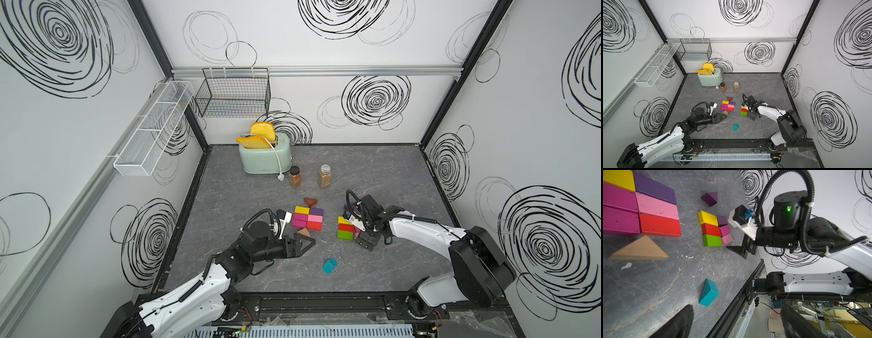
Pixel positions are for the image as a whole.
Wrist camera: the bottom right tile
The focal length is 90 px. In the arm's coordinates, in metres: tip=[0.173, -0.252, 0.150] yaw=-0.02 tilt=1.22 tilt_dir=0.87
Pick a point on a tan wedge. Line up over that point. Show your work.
Tan wedge: at (640, 249)
Spot straight below the gripper: (665, 301)
Offset right in the picture ≈ -0.057 m
Offset up in the picture ≈ 0.064 m
Picture right, in the arm's axes = (cos(yaw), sin(yaw)) = (cos(-0.02), sin(-0.02)) = (1.000, -0.020)
Picture up, in the arm's axes = (-sin(yaw), cos(yaw)) = (0.020, 1.000)
Move = offset right · picture right + offset up · picture up = -0.057 · (1.000, -0.020) + 0.064 · (0.020, 1.000) = (-0.056, 0.065) m
Target = tip + move = (0.173, -0.252) + (-0.056, 0.065) = (0.117, -0.187) m
Distance to move = √((-0.056)² + 0.065²) = 0.086 m
Lined up before moving (within 0.02 m)? 0.086 ≥ 0.02, so no
